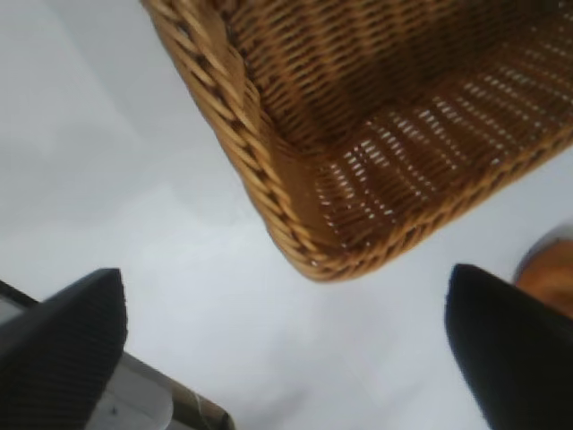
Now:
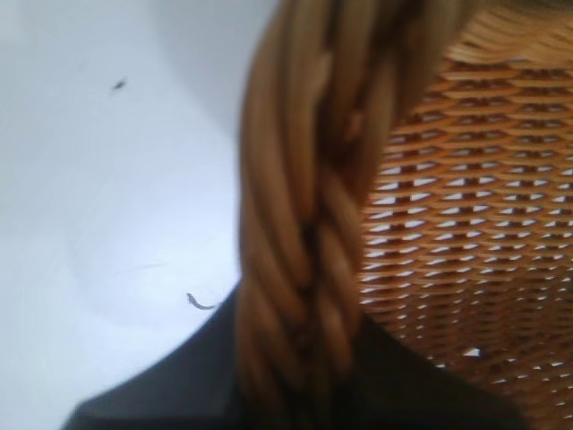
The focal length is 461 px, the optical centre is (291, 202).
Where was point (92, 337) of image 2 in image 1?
[186, 200]
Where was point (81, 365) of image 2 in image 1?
[180, 230]
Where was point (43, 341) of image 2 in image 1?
[144, 208]
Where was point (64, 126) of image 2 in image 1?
out of view
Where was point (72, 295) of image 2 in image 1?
[165, 156]
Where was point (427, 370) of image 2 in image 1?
on the gripper
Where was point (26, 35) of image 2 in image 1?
out of view
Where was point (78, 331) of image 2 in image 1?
[174, 195]
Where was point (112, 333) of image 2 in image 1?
[203, 195]
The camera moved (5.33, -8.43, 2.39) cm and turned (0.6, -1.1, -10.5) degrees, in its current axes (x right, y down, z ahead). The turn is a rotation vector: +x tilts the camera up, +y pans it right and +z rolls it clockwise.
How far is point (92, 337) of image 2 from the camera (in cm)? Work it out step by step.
Match in image 1: (186, 200)
Lens distortion: small
Corrected for the turn = (186, 200) rotated by (-0.6, 1.1, 10.5) degrees = (197, 187)
Shift in y = 187 - 337 = -150 px
Pixels from centre = 187 - 202 = -15 px
Depth = (focal length · move down - pixels from centre · move ahead) / shift = (461 · (-8.43) - (-15) · 2.39) / (-150) = (-3886.23 - (-35.85)) / (-150) = -3850.38 / (-150) = 25.7 cm
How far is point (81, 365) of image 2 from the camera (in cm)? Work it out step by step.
Match in image 1: (180, 230)
Lens distortion: small
Corrected for the turn = (180, 230) rotated by (-0.6, 1.1, 10.5) degrees = (186, 215)
Shift in y = 215 - 365 = -150 px
Pixels from centre = 215 - 202 = 13 px
Depth = (focal length · move down - pixels from centre · move ahead) / shift = (461 · (-8.43) - 13 · 2.39) / (-150) = (-3886.23 - 31.07) / (-150) = -3917.3 / (-150) = 26.1 cm
